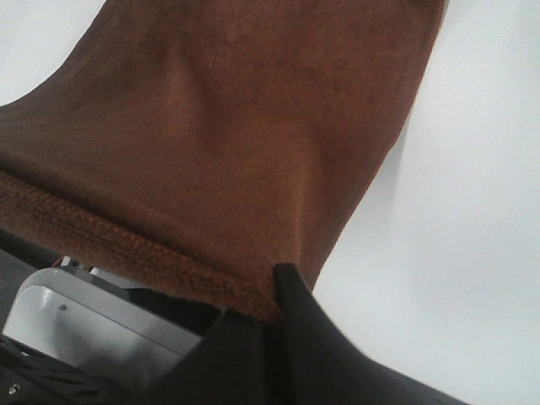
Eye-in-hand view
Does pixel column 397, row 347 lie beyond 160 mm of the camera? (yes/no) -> Yes
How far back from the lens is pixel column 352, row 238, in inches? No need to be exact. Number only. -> 14
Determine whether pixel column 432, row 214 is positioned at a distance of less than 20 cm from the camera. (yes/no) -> No
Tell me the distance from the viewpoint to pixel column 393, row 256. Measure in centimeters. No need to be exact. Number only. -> 35
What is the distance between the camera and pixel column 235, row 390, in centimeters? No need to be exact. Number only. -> 6
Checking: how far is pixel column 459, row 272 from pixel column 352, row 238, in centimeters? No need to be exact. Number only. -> 9
